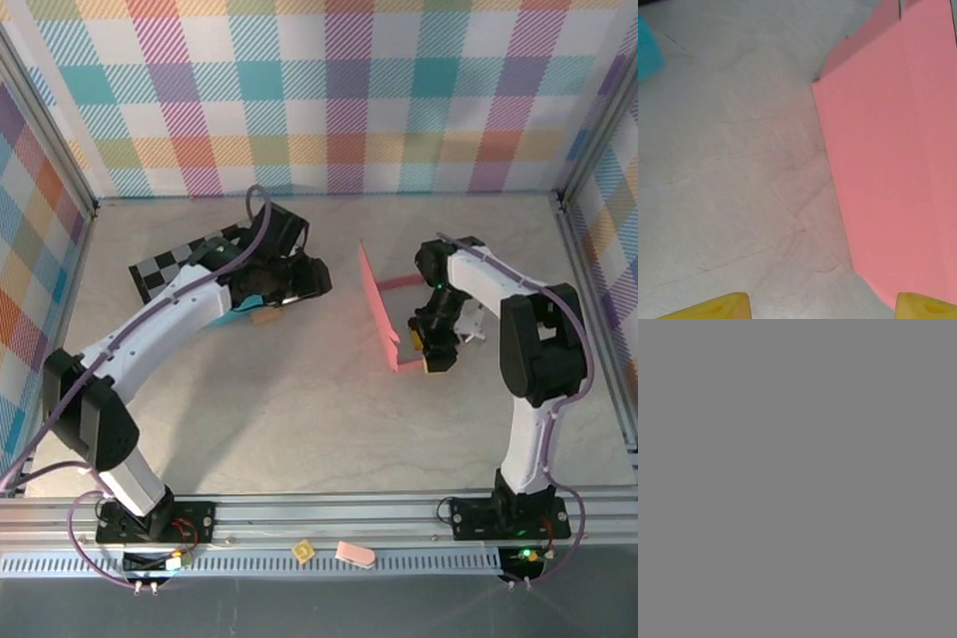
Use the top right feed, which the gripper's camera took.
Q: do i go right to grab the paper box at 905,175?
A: Yes.
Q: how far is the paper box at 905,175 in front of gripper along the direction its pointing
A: 0.117 metres.
